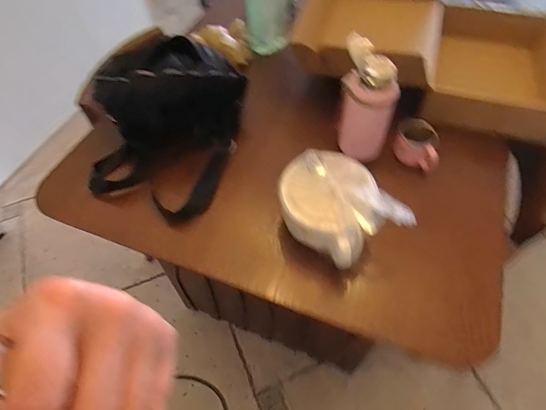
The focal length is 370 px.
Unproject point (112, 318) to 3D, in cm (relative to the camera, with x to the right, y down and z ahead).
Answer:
(-7.4, 5.2, 17.0)

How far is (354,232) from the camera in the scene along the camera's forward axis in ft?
1.77

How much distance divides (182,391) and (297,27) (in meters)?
1.11

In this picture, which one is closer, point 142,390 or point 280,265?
point 142,390

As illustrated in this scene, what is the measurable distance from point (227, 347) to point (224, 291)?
18.3cm

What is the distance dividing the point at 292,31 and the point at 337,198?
0.56m

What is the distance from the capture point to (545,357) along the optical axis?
125.5 centimetres

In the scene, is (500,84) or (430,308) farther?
(500,84)

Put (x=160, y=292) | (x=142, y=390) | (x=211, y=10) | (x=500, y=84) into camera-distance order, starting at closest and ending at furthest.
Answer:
1. (x=142, y=390)
2. (x=500, y=84)
3. (x=211, y=10)
4. (x=160, y=292)

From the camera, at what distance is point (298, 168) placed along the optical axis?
0.60 m

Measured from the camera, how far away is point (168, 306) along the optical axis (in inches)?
50.84

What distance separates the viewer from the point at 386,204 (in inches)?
21.46

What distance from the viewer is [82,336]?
15.8 cm

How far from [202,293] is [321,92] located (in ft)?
2.52

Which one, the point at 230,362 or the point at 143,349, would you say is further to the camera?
the point at 230,362

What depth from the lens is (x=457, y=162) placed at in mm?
712

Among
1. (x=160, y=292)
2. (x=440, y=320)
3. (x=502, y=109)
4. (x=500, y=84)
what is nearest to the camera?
(x=440, y=320)

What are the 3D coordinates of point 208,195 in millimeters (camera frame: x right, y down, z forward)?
(-119, -18, 684)

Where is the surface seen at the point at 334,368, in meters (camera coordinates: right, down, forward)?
(0.200, 0.530, 1.194)

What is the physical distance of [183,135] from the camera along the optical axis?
0.73m

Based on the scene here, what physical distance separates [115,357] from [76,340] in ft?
0.06

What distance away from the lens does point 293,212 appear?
56.5 centimetres

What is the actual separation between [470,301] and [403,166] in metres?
0.28
